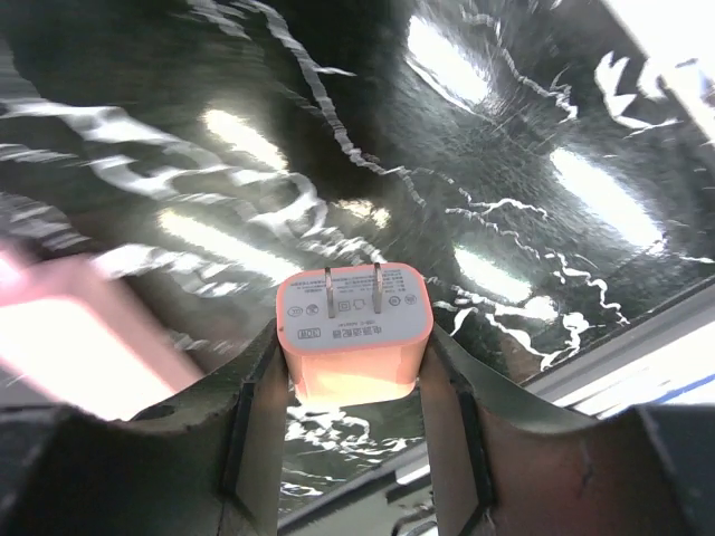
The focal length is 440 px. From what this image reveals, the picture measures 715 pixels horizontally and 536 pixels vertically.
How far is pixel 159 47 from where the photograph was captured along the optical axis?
0.125 meters

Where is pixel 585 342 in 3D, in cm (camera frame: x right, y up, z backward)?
(12.7, -4.0, -24.7)

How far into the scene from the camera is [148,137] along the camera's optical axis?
0.144m

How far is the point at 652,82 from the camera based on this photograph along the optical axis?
5.56 inches

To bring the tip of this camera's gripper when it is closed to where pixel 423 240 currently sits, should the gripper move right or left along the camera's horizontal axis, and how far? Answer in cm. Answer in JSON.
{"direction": "right", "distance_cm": 2.8}

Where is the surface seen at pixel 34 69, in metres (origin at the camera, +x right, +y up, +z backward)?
(-0.096, 0.060, -0.127)

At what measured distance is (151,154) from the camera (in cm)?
14.8

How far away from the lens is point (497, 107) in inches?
5.68

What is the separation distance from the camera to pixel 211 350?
0.230 metres

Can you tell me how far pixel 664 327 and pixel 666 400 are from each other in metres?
0.096

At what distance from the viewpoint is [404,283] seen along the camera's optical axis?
0.405ft

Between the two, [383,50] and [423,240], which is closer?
[383,50]

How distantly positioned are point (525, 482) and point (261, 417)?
0.186ft

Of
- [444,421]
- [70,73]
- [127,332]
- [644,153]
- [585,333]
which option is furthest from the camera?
[585,333]

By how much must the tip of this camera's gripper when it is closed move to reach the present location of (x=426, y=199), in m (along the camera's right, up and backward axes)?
(0.027, 0.048, -0.020)

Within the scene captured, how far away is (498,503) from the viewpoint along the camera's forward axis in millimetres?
65

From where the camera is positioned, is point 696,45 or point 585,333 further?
point 585,333

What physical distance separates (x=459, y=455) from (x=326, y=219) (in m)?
0.111

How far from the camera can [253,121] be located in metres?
0.143

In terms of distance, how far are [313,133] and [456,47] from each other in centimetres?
5.2

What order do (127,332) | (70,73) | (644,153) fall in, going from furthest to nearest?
1. (127,332)
2. (644,153)
3. (70,73)

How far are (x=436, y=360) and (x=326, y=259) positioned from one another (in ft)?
0.295

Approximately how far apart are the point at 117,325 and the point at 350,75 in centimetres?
13.6

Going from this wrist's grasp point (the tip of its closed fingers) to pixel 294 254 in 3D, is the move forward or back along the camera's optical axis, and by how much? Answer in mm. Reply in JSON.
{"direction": "forward", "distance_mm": 36}

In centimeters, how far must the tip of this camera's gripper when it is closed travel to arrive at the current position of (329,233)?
4.7

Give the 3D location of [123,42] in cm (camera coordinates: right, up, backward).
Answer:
(-6.8, 6.6, -12.3)

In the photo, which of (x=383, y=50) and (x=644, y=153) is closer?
(x=383, y=50)
